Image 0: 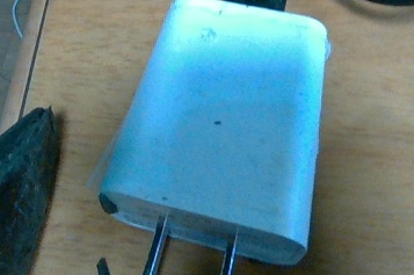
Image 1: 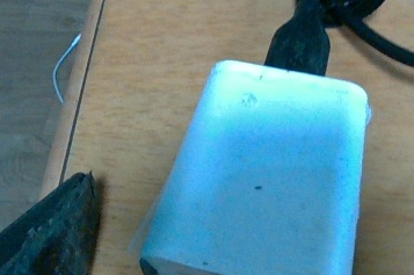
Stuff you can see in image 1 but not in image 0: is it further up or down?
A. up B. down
A.
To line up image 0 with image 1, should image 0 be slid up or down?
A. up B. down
B.
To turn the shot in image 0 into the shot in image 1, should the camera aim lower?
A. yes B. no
B.
